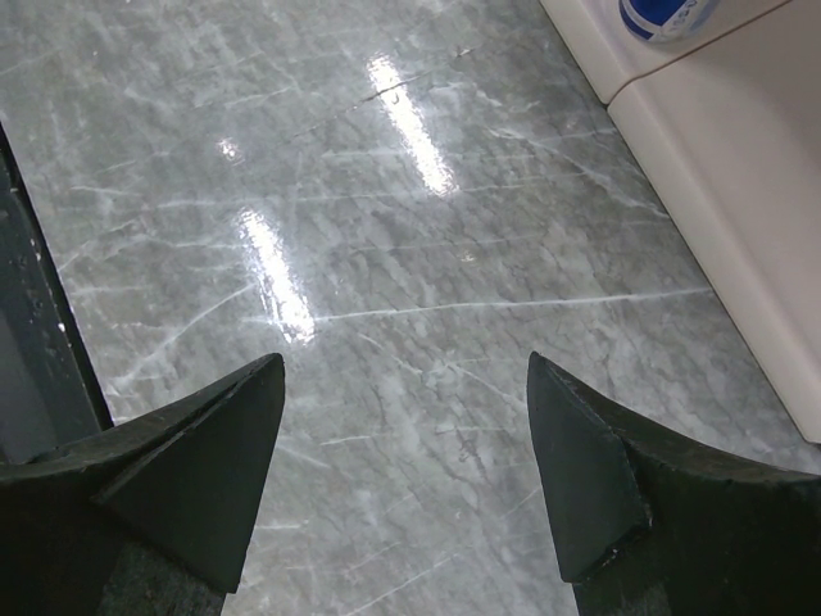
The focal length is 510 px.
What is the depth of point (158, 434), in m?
0.087
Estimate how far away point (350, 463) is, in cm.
30.8
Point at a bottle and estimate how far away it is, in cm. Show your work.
Location: (654, 19)
Edge pixels: (625, 21), (704, 21)
Apparent span = 704 - 625 = 79 px
Actual span ≈ 4.2 cm
Depth = focal length * actual span / apparent span = 510 * 4.2 / 79 = 27.1 cm
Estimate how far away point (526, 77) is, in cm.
32.5
